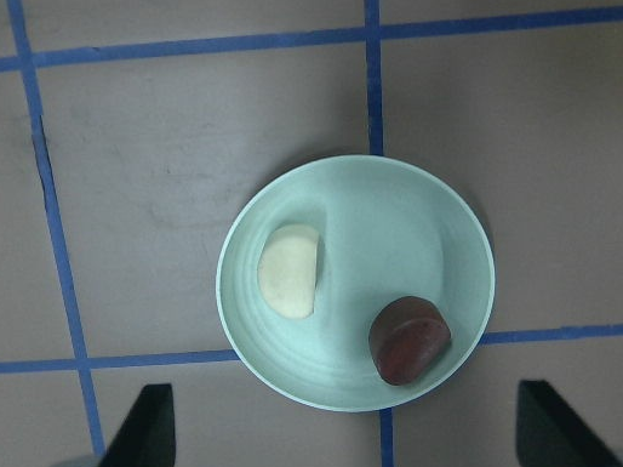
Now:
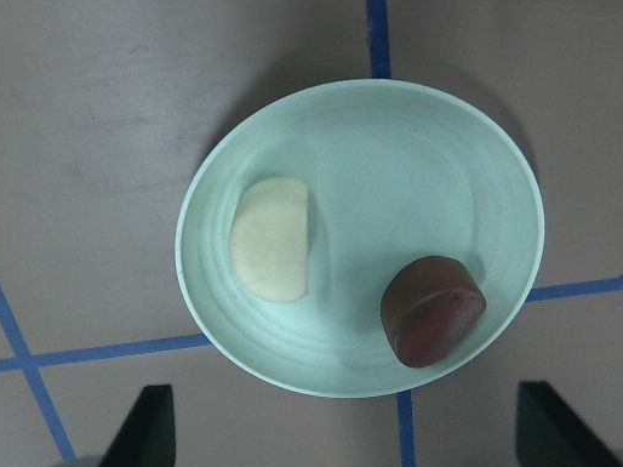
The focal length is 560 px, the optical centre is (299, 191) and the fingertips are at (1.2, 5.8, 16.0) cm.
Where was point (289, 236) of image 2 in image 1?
[303, 264]
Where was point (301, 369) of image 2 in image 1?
[303, 384]
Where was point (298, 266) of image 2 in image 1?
[308, 289]
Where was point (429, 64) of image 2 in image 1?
[412, 152]
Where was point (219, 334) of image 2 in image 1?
[242, 346]
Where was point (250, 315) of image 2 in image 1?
[266, 336]
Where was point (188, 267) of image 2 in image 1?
[224, 289]
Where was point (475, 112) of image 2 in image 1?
[444, 186]
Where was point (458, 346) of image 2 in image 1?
[429, 369]
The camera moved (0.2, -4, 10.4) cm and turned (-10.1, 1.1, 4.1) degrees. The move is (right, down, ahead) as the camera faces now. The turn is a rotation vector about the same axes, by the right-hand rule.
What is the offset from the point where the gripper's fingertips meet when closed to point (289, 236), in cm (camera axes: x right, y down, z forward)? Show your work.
Same point in image 1: (303, 264)
Lens distortion: small
Without the rotation = (303, 264) rotated by (10.1, -1.1, -4.1) degrees = (294, 165)
Disparity in y = 165 − 236 = -71 px
Pixels from centre = 165 − 191 = -26 px
Depth = (focal length × move down − pixels from centre × move ahead) / disparity = (560 × (-4) − (-26) × 10.4) / (-71) = (-2240 − (-270.4)) / (-71) = -1969.6 / (-71) = 27.7 cm
Right of the camera = (x − centre x) × depth / focal length = (289 − 299) × 27.7 / 560 = -0.5 cm
Down from the camera = (y − centre y) × depth / focal length = (236 − 191) × 27.7 / 560 = 2.2 cm
From the fingertips = (right, down, depth) − fingertips = (-0.5, 2.2, 27.7) − (1.2, 5.8, 16.0) = (-1.7, -3.6, 11.7) cm
Between the fingers? no
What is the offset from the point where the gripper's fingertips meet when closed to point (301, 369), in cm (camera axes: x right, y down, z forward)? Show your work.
Same point in image 1: (303, 384)
Lens distortion: small
Without the rotation = (303, 384) rotated by (10.1, -1.1, -4.1) degrees = (302, 279)
Disparity in y = 279 − 369 = -90 px
Pixels from centre = 279 − 191 = 88 px
Depth = (focal length × move down − pixels from centre × move ahead) / disparity = (560 × (-4) − 88 × 10.4) / (-90) = (-2240 − 915.2) / (-90) = -3155.2 / (-90) = 35.1 cm
Right of the camera = (x − centre x) × depth / focal length = (301 − 299) × 35.1 / 560 = 0.1 cm
Down from the camera = (y − centre y) × depth / focal length = (369 − 191) × 35.1 / 560 = 11.2 cm
From the fingertips = (right, down, depth) − fingertips = (0.1, 11.2, 35.1) − (1.2, 5.8, 16.0) = (-1.1, 5.4, 19.1) cm
Between the fingers? no
